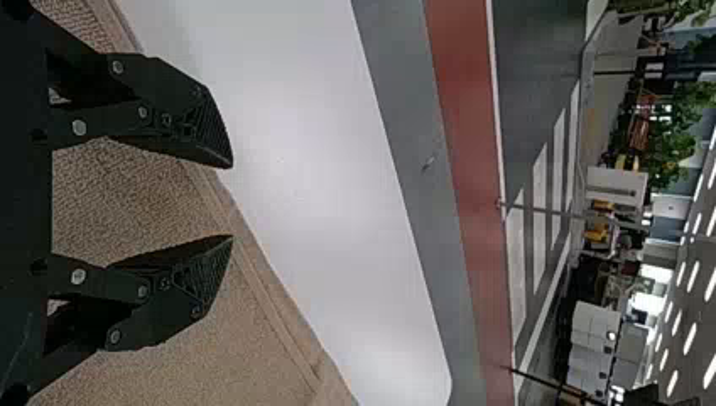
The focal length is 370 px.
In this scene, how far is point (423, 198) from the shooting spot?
7.116 ft

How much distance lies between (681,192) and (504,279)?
33.962 feet

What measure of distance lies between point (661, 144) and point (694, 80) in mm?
3122

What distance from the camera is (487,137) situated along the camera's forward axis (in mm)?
2863

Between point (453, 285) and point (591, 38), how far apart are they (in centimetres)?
518.9

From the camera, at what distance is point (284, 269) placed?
1.035 feet

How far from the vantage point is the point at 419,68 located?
6.293 ft

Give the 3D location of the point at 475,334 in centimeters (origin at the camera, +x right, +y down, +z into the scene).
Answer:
(109.3, 123.5, 339.6)

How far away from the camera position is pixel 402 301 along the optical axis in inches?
18.91

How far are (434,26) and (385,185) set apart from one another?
6.114ft

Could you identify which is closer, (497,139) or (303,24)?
(303,24)

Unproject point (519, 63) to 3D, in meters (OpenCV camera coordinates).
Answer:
(1.422, -1.217, 3.208)

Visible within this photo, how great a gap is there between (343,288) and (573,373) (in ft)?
27.28

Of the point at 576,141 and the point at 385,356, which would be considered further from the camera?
the point at 576,141

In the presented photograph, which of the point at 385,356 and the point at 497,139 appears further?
the point at 497,139

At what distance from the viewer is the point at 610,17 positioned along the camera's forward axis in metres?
6.43

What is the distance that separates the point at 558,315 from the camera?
719.2cm

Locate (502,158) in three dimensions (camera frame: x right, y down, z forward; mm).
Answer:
(1281, -384, 3242)

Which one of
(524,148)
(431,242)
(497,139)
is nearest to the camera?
(431,242)

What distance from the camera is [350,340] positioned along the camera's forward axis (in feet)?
1.33

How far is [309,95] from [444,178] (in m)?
2.15

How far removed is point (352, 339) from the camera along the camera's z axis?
407mm

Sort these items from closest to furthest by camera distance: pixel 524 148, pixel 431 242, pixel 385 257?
pixel 385 257 < pixel 431 242 < pixel 524 148
